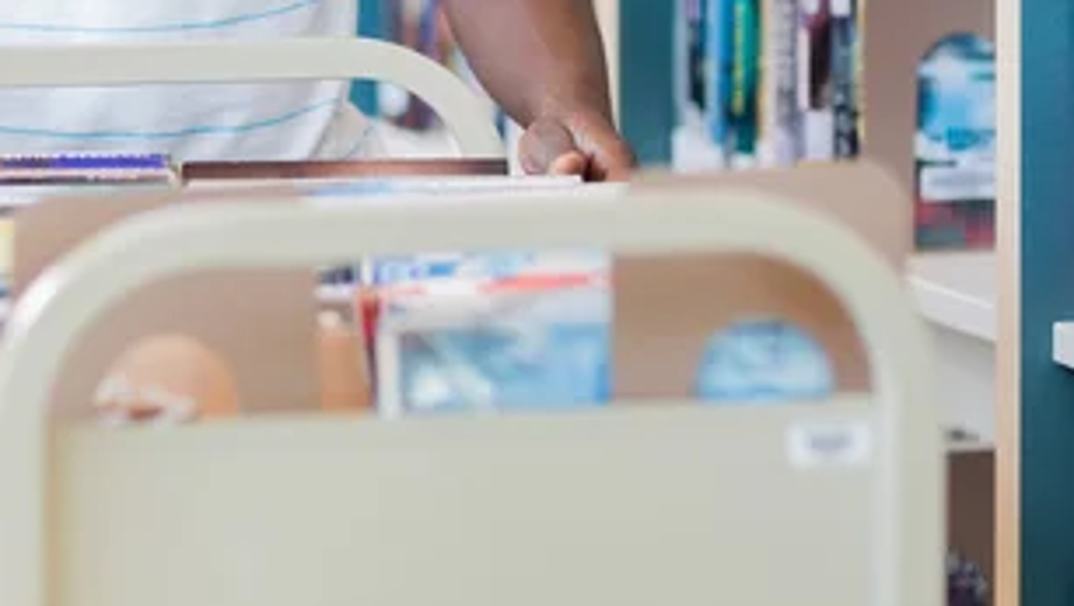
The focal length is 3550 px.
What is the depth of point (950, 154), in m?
3.473
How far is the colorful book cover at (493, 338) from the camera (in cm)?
169.3
